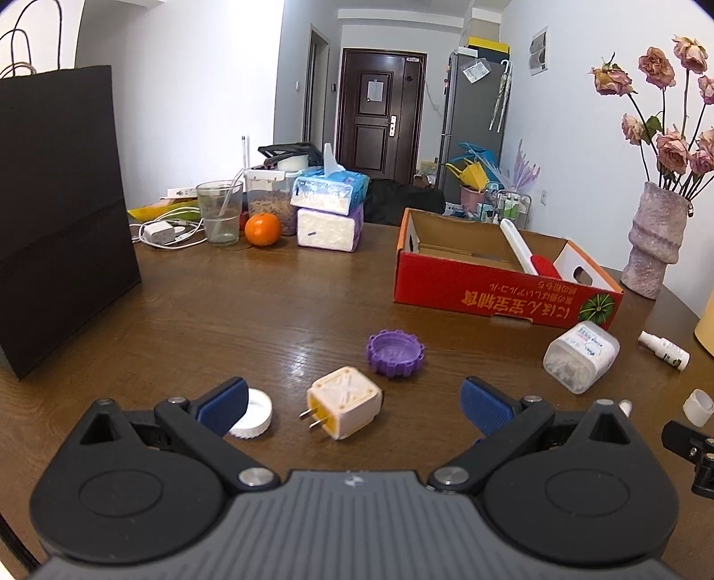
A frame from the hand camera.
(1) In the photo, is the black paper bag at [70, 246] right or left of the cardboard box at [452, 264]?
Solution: left
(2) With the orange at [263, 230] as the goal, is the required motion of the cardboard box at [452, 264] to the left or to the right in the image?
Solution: left
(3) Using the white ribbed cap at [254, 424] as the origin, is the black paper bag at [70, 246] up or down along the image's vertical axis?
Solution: up
